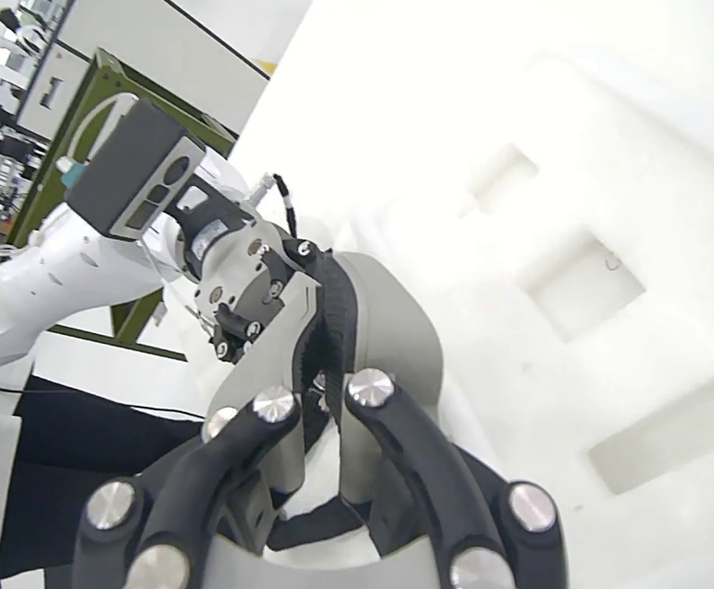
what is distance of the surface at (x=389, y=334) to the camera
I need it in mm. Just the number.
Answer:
102
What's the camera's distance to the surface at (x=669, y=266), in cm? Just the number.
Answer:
20.9
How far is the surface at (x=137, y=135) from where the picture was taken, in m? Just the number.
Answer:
0.193
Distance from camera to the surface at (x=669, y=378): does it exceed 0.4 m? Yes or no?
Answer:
no
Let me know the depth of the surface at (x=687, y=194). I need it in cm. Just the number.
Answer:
21.0
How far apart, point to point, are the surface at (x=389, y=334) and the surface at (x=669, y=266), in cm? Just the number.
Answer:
18.2
